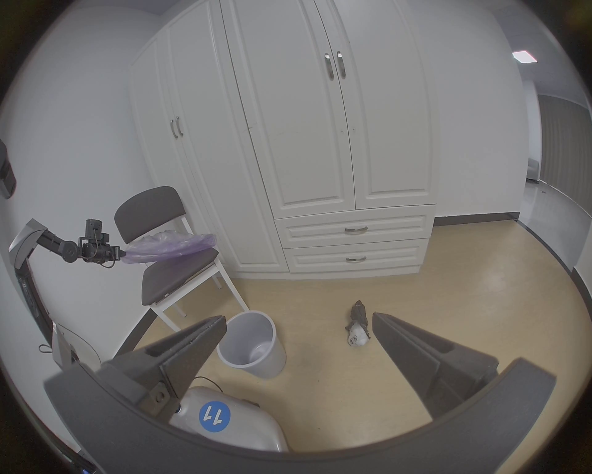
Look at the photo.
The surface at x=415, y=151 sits 19.9 inches from the camera.
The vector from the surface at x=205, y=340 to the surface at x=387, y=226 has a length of 31.7 inches.
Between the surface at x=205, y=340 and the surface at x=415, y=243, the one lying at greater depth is the surface at x=415, y=243.
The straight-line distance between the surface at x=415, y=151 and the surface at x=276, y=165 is 23.2 inches.
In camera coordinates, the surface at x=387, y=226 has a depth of 27.5 inches.
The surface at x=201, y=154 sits 26.7 inches from the camera.
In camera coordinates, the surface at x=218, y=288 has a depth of 43.2 inches.
